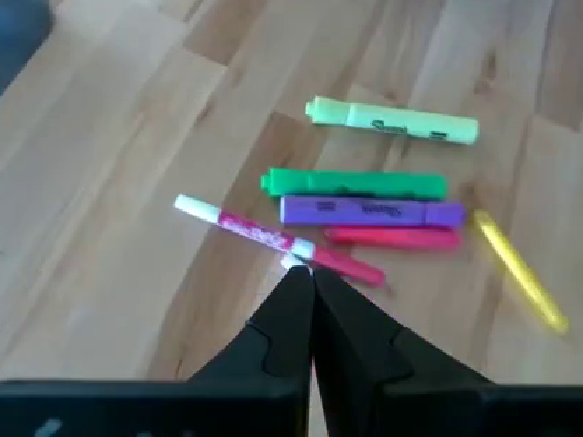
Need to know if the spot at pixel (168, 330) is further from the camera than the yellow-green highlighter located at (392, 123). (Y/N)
N.
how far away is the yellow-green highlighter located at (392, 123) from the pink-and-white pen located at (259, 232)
About 12.2 cm.
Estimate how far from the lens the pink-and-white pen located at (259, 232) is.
About 27.8 cm.
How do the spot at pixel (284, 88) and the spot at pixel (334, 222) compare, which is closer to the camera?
The spot at pixel (334, 222).
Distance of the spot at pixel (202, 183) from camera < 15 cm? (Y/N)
N.
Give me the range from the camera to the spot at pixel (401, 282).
About 28.8 cm.
